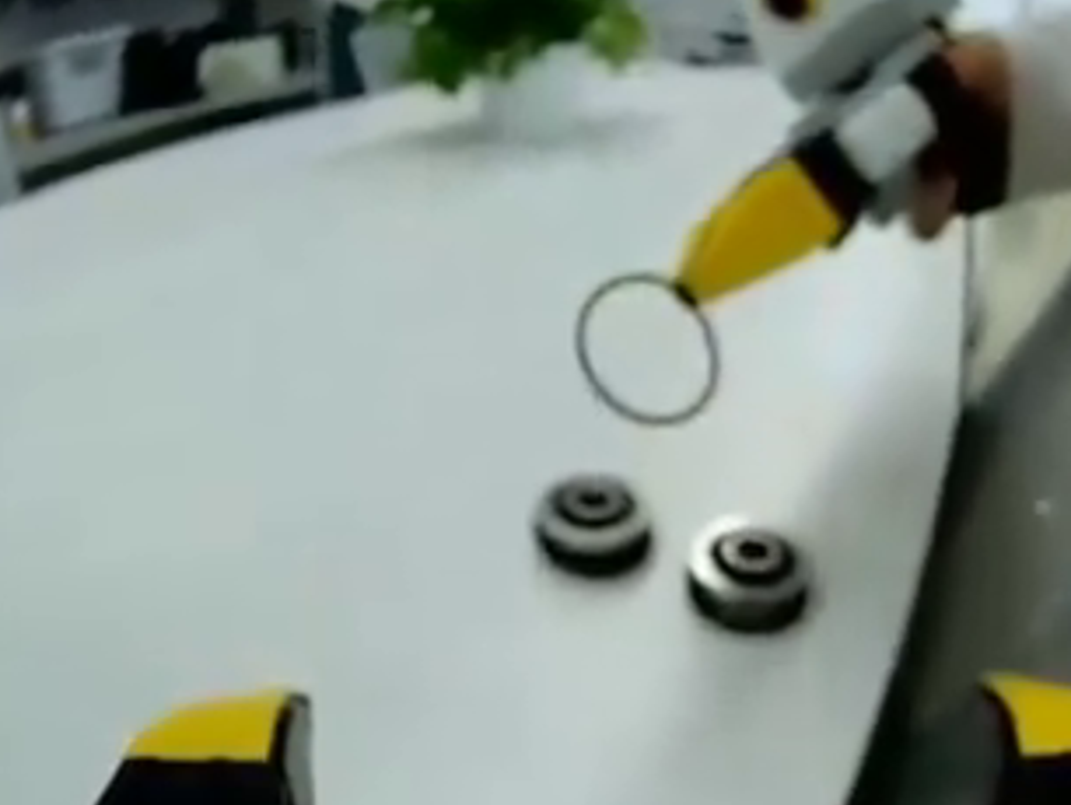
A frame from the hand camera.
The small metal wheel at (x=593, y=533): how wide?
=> approx. 4.1 cm
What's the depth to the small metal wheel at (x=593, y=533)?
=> approx. 25.6 cm
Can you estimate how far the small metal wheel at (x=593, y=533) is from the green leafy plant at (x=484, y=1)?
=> approx. 78.2 cm
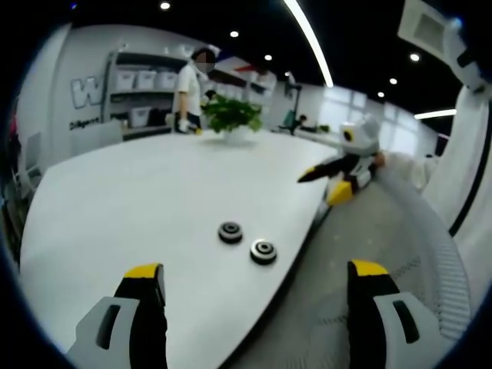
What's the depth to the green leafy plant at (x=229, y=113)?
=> approx. 85.2 cm
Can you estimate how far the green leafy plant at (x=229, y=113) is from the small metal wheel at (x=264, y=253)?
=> approx. 82.0 cm
